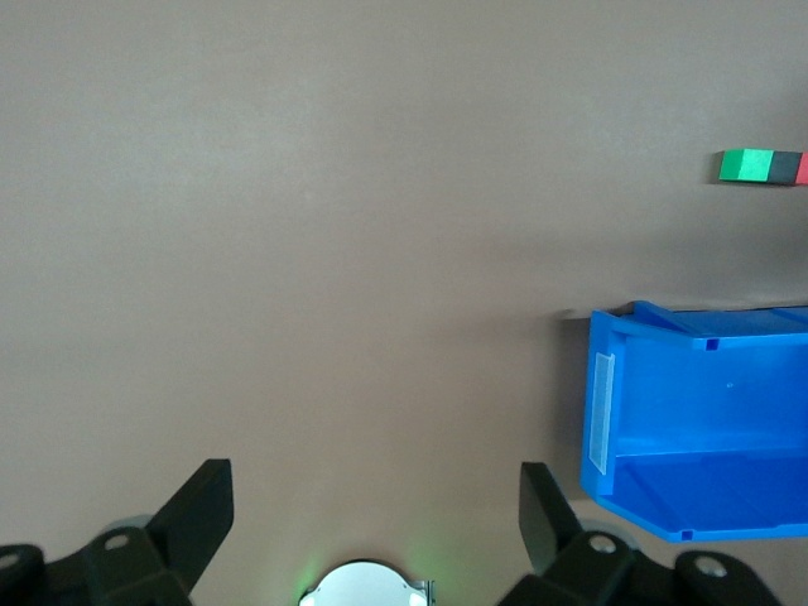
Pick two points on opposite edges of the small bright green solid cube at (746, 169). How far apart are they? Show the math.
Real size ≈ 3.6 cm
Edges: (746, 149), (746, 181)
Size in the image = 181 − 149 = 32 px
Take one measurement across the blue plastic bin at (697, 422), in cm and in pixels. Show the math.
Real size ≈ 26.0 cm
Edges: (694, 312), (694, 539)
Size in the image = 539 − 312 = 227 px
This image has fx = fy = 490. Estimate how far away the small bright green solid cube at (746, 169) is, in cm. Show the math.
Distance = focal length × real size / size in the image = 490 × 3.6 / 32 = 55.1 cm
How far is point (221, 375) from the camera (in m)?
0.641
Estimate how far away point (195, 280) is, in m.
0.611
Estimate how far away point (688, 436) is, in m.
0.674
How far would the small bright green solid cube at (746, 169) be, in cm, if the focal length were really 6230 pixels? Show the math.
Distance = focal length × real size / size in the image = 6230 × 3.6 / 32 = 700.9 cm
